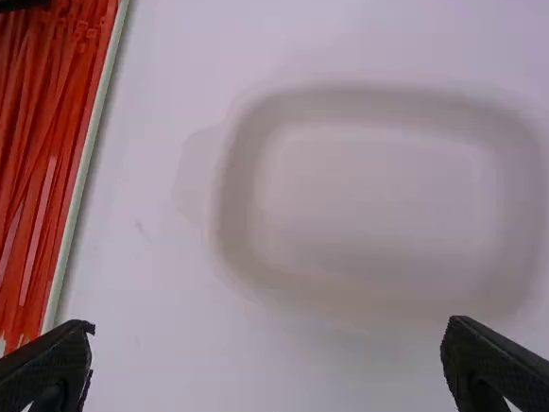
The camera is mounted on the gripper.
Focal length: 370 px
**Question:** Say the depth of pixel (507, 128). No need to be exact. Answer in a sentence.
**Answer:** Pixel (507, 128) appears at a camera distance of 22 cm.

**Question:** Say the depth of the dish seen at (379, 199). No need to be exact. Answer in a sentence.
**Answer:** The dish seen at (379, 199) appears at a camera distance of 25 cm.

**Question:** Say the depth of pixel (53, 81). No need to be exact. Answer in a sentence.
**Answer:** Pixel (53, 81) appears at a camera distance of 30 cm.

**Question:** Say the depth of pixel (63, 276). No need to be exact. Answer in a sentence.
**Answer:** Pixel (63, 276) appears at a camera distance of 29 cm.

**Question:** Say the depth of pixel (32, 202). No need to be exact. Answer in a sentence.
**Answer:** Pixel (32, 202) appears at a camera distance of 29 cm.

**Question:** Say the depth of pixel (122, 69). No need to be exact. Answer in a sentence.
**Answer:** Pixel (122, 69) appears at a camera distance of 31 cm.

